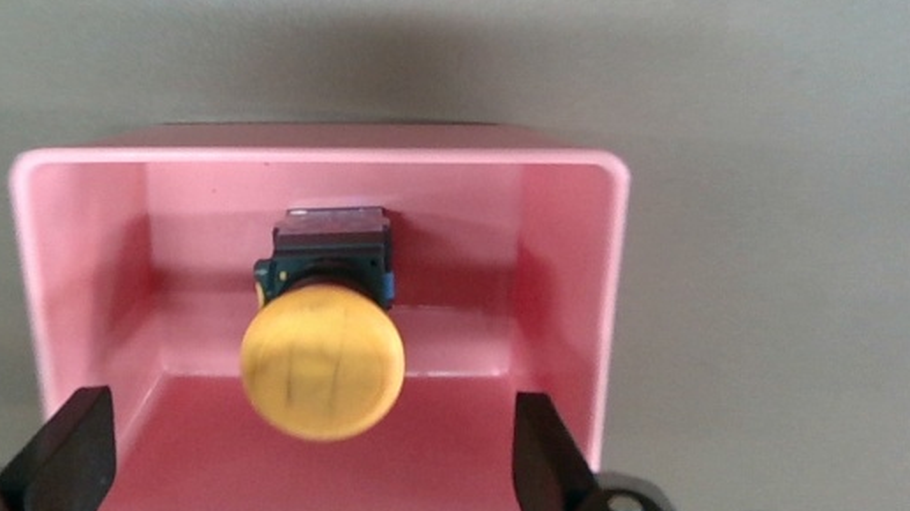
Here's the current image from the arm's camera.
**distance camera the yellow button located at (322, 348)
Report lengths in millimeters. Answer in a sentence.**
Relative to the camera, the yellow button located at (322, 348) sits at a depth of 161 millimeters.

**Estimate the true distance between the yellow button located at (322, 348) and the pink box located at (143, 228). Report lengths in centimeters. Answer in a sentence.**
The straight-line distance between the yellow button located at (322, 348) and the pink box located at (143, 228) is 9.7 centimeters.

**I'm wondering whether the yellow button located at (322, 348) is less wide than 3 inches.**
yes

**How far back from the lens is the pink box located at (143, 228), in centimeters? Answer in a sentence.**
Looking through the camera, the pink box located at (143, 228) is about 23.0 centimeters away.

